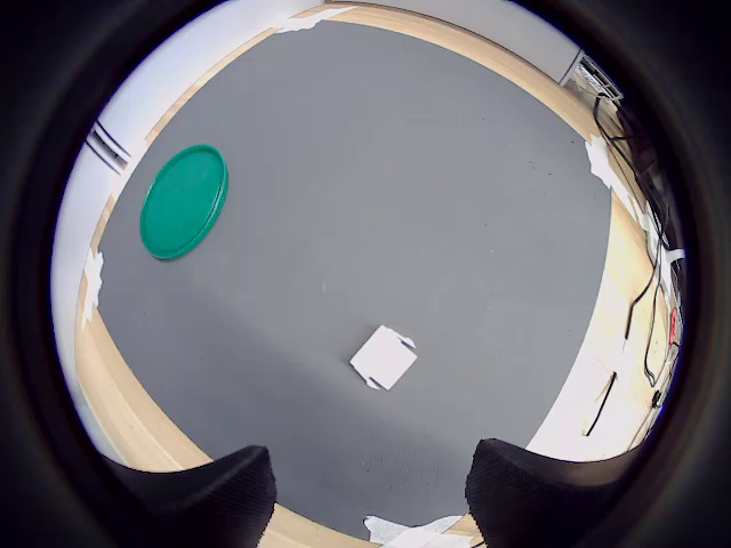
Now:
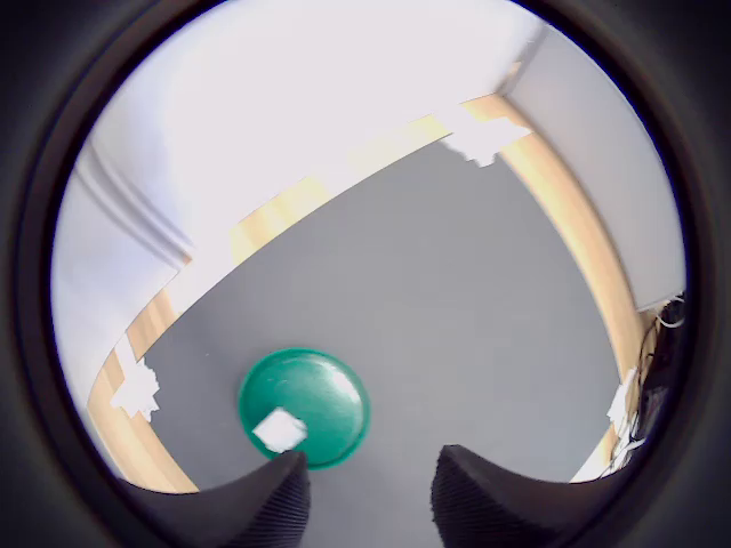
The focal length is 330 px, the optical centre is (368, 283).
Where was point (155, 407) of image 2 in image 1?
[100, 284]
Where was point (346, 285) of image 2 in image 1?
[208, 113]
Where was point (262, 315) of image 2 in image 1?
[159, 159]
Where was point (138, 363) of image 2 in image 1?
[95, 257]
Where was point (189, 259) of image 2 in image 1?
[126, 164]
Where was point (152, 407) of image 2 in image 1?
[98, 286]
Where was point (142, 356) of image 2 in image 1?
[97, 248]
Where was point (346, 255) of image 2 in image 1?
[208, 101]
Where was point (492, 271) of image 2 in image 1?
[318, 61]
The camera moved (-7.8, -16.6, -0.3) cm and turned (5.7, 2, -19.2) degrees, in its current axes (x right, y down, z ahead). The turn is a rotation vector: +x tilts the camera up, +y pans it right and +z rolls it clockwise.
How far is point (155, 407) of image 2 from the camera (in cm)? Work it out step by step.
Match in image 1: (100, 284)
Lens distortion: too large to triangulate
Estimated depth ≈ 17.1 cm
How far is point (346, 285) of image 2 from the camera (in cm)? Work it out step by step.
Match in image 1: (208, 113)
Lens distortion: too large to triangulate
Estimated depth ≈ 20.8 cm
